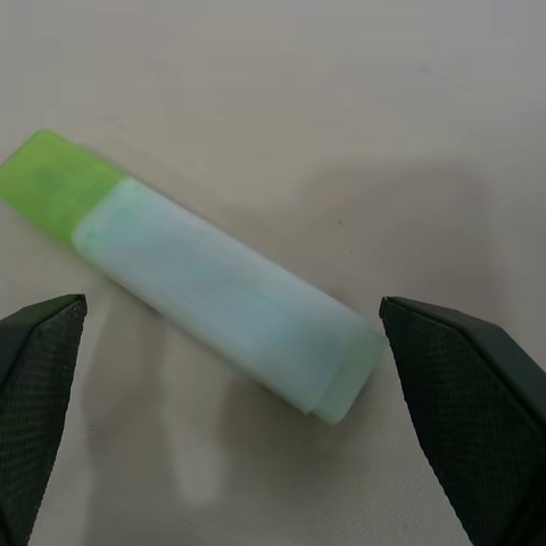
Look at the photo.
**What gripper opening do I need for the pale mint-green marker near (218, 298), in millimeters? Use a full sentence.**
To fit around the pale mint-green marker near (218, 298), the fingers should spread 25mm.

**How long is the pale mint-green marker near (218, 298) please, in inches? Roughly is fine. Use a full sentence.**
End to end, the pale mint-green marker near (218, 298) spans about 4in.

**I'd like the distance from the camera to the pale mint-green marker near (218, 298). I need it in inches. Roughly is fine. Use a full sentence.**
The pale mint-green marker near (218, 298) lies at roughly 4in from the camera.

